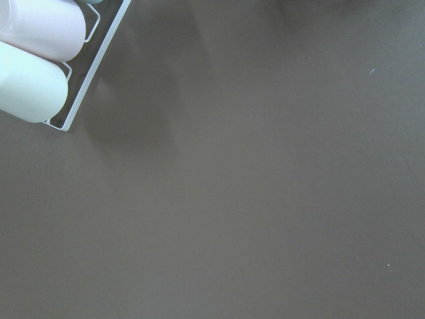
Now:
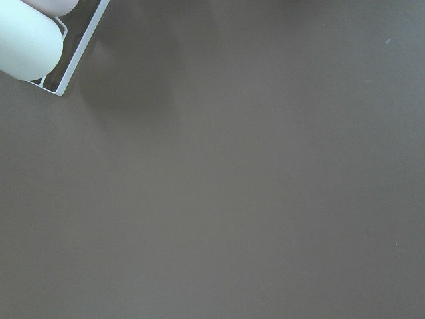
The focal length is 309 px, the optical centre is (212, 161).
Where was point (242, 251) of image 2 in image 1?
[240, 275]
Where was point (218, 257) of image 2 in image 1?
[218, 281]
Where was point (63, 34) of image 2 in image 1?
[67, 76]
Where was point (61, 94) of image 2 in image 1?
[67, 129]
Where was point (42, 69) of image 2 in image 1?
[49, 112]
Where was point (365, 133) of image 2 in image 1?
[354, 159]
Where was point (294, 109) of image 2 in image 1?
[285, 138]
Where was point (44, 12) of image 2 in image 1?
[50, 60]
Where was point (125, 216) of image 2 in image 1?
[129, 243]
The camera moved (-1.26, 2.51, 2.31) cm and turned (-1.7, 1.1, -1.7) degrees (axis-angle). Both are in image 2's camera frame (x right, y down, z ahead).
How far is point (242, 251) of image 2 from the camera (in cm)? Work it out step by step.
In image 1: (240, 275)
Lens distortion: small
Without the rotation = (240, 275) rotated by (1.7, -1.1, 1.7) degrees = (231, 265)
Parallax in y = 265 - 251 = 14 px
Pixels from centre = 265 - 161 = 104 px
Depth = (focal length * move down - pixels from centre * move ahead) / parallax = (309 * 2.51 - 104 * 2.31) / 14 = (775.59 - 240.24) / 14 = 535.35 / 14 = 38.2 cm
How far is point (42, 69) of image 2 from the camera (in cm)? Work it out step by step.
In image 1: (49, 112)
Lens distortion: small
Without the rotation = (49, 112) rotated by (1.7, -1.1, 1.7) degrees = (42, 97)
Parallax in y = 97 - 69 = 28 px
Pixels from centre = 97 - 161 = -64 px
Depth = (focal length * move down - pixels from centre * move ahead) / parallax = (309 * 2.51 - (-64) * 2.31) / 28 = (775.59 - (-147.84)) / 28 = 923.43 / 28 = 33.0 cm
